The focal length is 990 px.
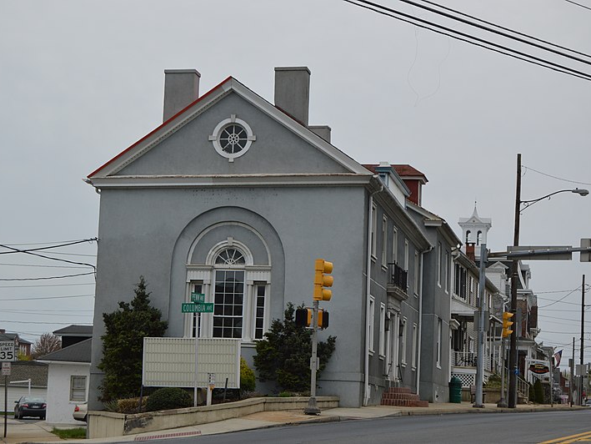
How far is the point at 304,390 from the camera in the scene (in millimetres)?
29719

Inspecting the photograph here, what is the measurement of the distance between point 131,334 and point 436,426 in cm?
1261

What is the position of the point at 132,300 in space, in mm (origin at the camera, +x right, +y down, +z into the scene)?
(-5310, 2533, 32217)

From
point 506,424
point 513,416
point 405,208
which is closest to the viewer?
point 506,424

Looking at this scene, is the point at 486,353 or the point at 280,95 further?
the point at 486,353

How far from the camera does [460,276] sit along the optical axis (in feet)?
177

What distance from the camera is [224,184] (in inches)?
1262

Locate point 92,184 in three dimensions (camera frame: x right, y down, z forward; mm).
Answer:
(-6806, -1275, 33310)

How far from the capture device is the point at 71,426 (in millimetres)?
41527

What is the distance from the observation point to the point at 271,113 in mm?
32031

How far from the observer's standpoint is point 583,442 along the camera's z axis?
16.9 meters

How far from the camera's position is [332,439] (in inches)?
722

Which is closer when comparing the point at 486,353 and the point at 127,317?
the point at 127,317

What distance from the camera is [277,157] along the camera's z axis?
32.0 metres

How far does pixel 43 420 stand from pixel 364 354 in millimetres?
26265

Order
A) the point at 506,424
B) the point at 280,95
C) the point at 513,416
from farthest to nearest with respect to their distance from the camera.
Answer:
the point at 280,95, the point at 513,416, the point at 506,424

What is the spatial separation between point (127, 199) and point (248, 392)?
806 cm

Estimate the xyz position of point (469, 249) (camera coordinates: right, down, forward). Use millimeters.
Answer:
(11840, 1897, 67380)

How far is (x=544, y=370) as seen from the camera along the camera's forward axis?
5122 cm

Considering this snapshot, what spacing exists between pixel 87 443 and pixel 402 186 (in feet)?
71.9

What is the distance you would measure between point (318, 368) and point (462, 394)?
25.4 metres

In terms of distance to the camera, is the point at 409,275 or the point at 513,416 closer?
the point at 513,416

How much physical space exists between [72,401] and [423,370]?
15.2 metres
